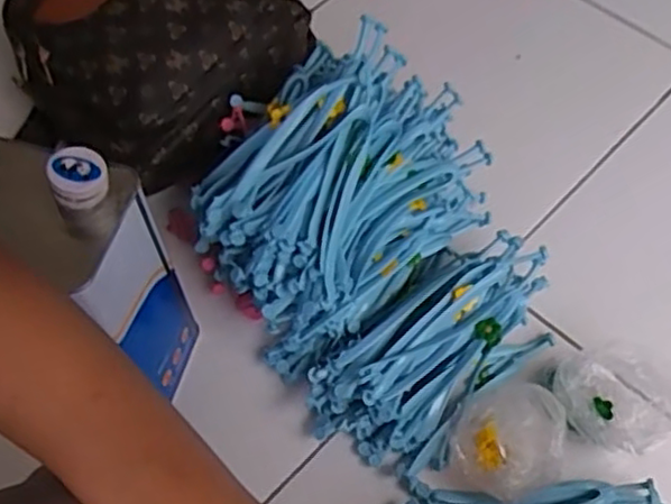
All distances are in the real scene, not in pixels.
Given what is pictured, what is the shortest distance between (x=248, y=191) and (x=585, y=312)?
38.1 centimetres

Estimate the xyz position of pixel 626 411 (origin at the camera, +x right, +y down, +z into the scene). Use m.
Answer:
(0.251, 0.139, 0.631)

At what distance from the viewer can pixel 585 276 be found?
0.780 metres

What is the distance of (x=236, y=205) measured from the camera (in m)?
0.622

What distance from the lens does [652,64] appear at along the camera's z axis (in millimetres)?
855

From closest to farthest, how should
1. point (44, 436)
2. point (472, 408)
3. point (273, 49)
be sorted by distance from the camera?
point (44, 436)
point (472, 408)
point (273, 49)

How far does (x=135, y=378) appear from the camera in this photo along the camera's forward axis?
0.275 metres

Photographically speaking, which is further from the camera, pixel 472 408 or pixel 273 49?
pixel 273 49

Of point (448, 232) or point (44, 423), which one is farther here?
point (448, 232)

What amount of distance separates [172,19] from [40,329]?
0.494 m

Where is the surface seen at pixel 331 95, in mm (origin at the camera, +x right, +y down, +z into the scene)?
(-4, -126, 617)

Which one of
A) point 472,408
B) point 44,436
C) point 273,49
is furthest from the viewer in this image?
point 273,49

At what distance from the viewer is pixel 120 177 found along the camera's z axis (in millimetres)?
511

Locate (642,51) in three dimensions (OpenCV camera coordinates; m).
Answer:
(0.346, -0.224, 0.860)

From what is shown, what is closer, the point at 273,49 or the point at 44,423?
the point at 44,423

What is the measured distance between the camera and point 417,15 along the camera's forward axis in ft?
3.164

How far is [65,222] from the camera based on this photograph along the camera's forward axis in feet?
1.615

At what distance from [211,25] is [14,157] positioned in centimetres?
26.4

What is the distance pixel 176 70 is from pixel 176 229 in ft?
0.536

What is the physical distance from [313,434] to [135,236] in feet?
0.814

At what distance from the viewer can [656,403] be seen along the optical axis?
0.625 m

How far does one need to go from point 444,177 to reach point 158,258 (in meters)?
0.266

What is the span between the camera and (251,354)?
68.9cm
